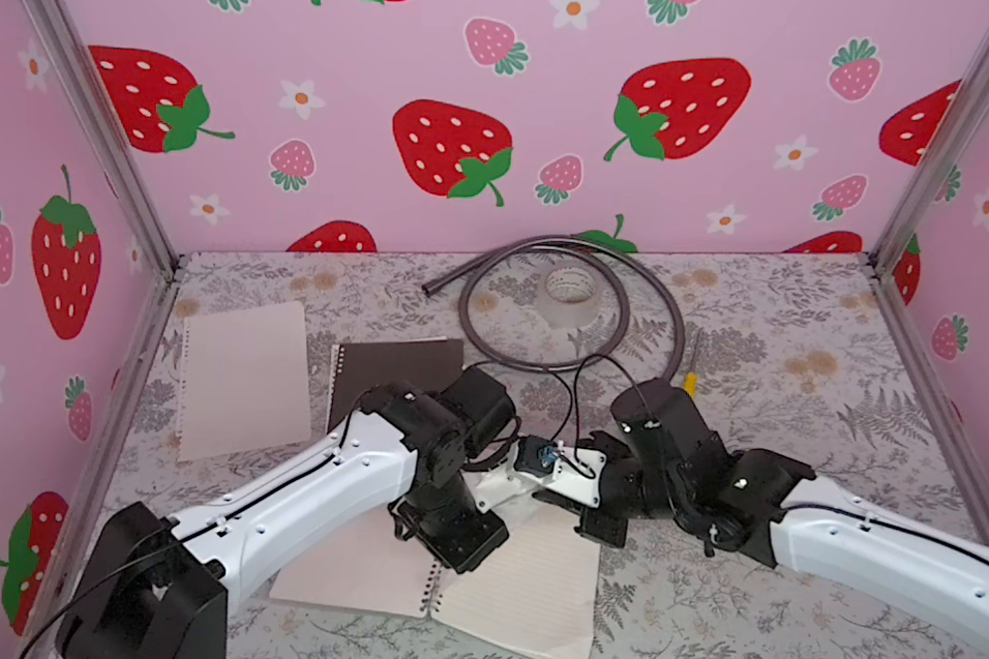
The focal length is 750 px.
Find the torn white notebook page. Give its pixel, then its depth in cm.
(244, 373), 109.6 cm
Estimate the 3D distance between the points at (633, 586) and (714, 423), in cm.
27.7
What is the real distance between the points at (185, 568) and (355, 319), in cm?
72.2
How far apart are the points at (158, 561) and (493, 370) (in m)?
0.658
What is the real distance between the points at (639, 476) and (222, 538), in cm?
37.9
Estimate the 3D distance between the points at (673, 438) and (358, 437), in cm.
25.3
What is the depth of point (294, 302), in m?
1.184
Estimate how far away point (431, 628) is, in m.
0.865
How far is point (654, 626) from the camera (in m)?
0.870
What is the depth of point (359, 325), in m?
1.156
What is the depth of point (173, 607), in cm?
43.0
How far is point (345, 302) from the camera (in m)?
1.182
